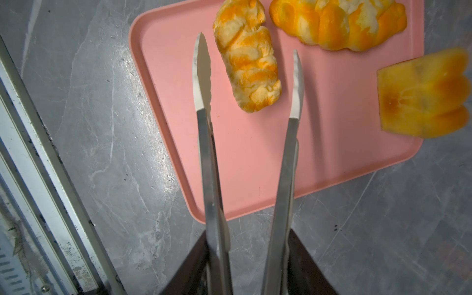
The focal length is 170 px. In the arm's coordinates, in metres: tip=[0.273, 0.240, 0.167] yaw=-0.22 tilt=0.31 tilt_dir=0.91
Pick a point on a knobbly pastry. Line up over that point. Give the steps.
Knobbly pastry: pixel (241, 37)
Spot straight below the gripper: (230, 159)
Gap right in the image ≈ 0.010 m
Gap up in the image ≈ 0.137 m
Image right, in the arm's axes = (cos(yaw), sin(yaw)) = (cos(-0.22), sin(-0.22)) = (0.976, -0.218)
Image up, in the arm's axes = (-sin(yaw), cos(yaw)) = (0.218, 0.976)
Move = gap right · image right + gap up · image up = 0.010 · (0.976, -0.218) + 0.137 · (0.218, 0.976) = (0.040, 0.132) m
New position = tip + move = (0.273, 0.240) + (0.040, 0.132) = (0.313, 0.372) m
Length of the move = √(0.040² + 0.132²) = 0.138 m
Already lined up (within 0.02 m)? 0.138 ≥ 0.02, so no
